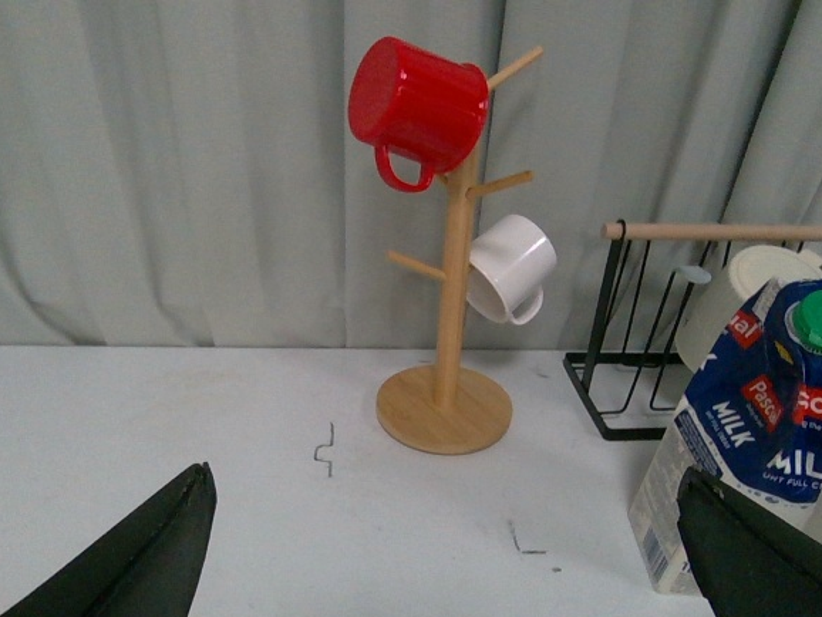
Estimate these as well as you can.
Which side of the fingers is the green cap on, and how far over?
19.8 cm right.
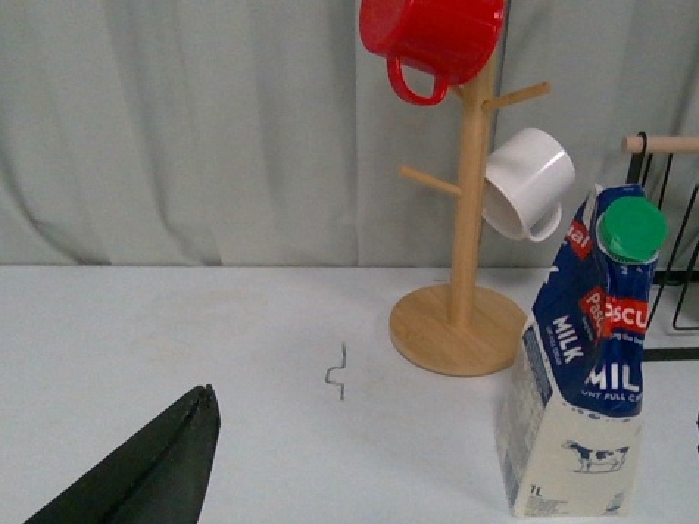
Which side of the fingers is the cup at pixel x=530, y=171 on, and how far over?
9.6 cm right.
